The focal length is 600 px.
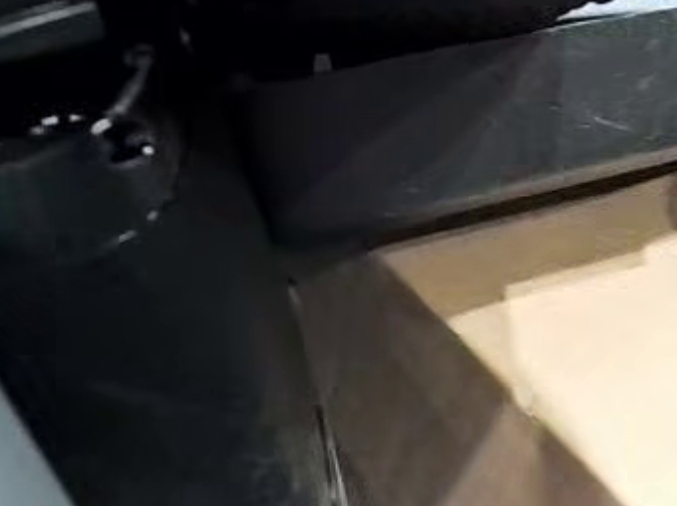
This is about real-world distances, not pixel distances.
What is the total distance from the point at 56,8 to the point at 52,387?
1.71 inches

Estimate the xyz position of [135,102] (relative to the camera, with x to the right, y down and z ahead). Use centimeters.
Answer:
(-2.0, -1.5, 5.9)

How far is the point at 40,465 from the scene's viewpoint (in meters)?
0.075

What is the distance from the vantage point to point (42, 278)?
64mm

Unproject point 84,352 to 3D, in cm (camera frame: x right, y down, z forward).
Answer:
(-3.0, 1.2, 7.1)

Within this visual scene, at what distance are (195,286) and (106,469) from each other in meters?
0.028

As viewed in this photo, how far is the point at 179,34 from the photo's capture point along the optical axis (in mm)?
64

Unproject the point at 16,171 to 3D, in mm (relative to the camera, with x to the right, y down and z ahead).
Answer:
(-31, -8, 57)

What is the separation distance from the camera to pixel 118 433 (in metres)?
0.080

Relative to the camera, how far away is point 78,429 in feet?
0.251

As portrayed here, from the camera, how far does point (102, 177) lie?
0.059 m

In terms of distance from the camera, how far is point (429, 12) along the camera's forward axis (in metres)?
0.072

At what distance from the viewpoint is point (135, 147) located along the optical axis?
0.060 m

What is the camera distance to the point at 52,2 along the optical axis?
58 mm
